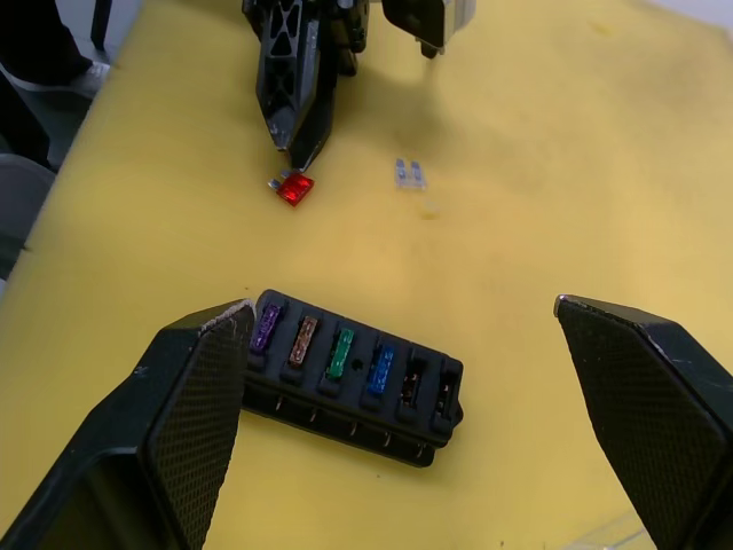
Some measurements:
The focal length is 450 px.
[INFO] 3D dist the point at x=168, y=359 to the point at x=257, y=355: 105 mm
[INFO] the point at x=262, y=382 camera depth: 170 mm
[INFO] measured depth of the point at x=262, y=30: 219 mm
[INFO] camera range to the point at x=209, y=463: 74 mm
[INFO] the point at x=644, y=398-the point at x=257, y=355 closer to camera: the point at x=644, y=398
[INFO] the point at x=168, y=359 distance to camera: 68 mm
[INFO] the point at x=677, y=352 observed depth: 69 mm
